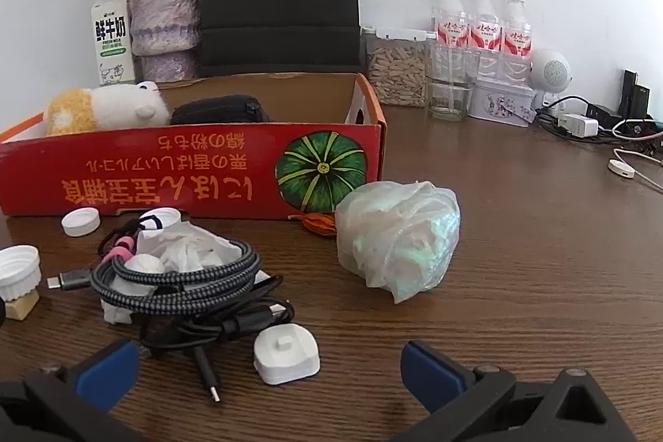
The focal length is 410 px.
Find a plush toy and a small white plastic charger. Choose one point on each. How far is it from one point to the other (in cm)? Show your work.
Plush toy: at (108, 108), depth ≈ 32.8 cm
Small white plastic charger: at (284, 351), depth ≈ 16.9 cm
Difference in the image plane ≈ 22.7 cm
Depth difference = 32.8 - 16.9 = 15.9 cm
Total distance = sqrt(difference in the image plane^2 + depth difference^2) = sqrt(22.7^2 + 15.9^2) = 27.7 cm
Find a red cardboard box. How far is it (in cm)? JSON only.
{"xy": [323, 144], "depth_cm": 24.6}
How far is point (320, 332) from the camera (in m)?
0.191
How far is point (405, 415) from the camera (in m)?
0.146
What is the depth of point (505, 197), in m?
0.311
